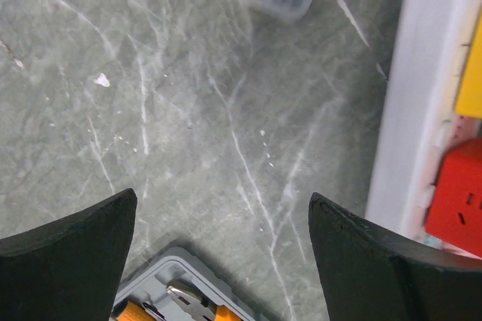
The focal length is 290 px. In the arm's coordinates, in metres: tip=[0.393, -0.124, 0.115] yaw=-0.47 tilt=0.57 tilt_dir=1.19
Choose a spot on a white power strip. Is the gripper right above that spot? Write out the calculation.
White power strip: at (423, 128)
Spot straight below the gripper: (234, 145)
Gap right in the picture ≈ 0.113 m
Gap up in the picture ≈ 0.032 m
Picture right, in the arm's axes = (cos(yaw), sin(yaw)) = (cos(-0.47), sin(-0.47)) = (0.892, -0.453)
Picture up, in the arm's axes = (-sin(yaw), cos(yaw)) = (0.453, 0.892)
Move = gap right · picture right + gap up · picture up = 0.113 · (0.892, -0.453) + 0.032 · (0.453, 0.892) = (0.115, -0.023) m
Target = tip + move = (0.393, -0.124) + (0.115, -0.023) = (0.508, -0.147) m
Distance to move = √(0.115² + (-0.023)²) = 0.117 m
Lined up (within 0.02 m)? 0.117 ≥ 0.02, so no
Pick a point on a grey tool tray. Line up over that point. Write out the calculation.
Grey tool tray: at (177, 264)
Spot straight below the gripper: (234, 145)
Gap right in the picture ≈ -0.051 m
Gap up in the picture ≈ -0.110 m
Picture right, in the arm's axes = (cos(yaw), sin(yaw)) = (cos(-0.47), sin(-0.47)) = (0.892, -0.453)
Picture up, in the arm's axes = (-sin(yaw), cos(yaw)) = (0.453, 0.892)
Move = gap right · picture right + gap up · picture up = -0.051 · (0.892, -0.453) + (-0.110) · (0.453, 0.892) = (-0.095, -0.075) m
Target = tip + move = (0.393, -0.124) + (-0.095, -0.075) = (0.298, -0.199) m
Distance to move = √((-0.095)² + (-0.075)²) = 0.121 m
Lined up before moving (within 0.02 m)? 0.121 ≥ 0.02, so no
